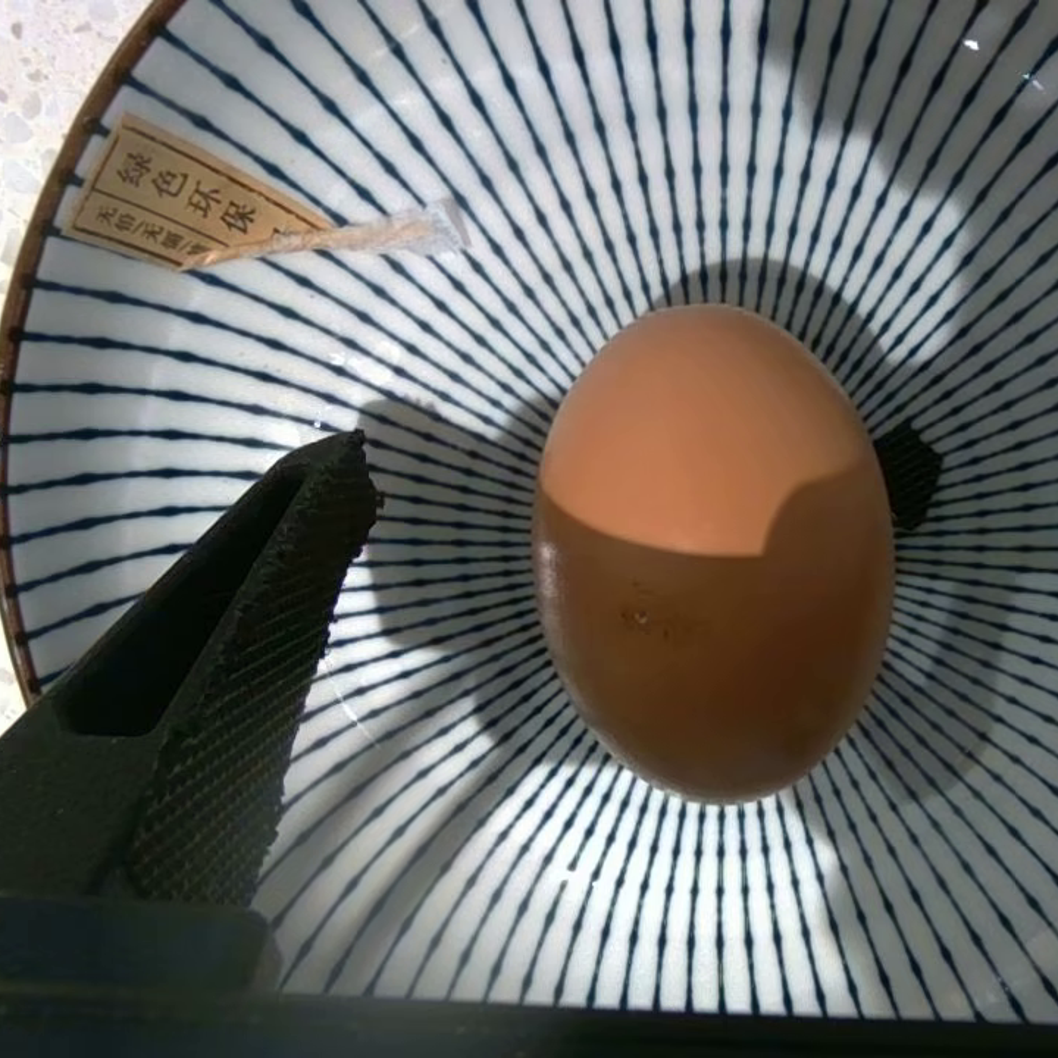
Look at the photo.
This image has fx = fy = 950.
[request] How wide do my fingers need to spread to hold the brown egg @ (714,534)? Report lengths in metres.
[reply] around 0.04 metres
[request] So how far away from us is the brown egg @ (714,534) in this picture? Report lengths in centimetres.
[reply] around 9 centimetres
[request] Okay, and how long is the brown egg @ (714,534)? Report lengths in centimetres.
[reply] around 6 centimetres
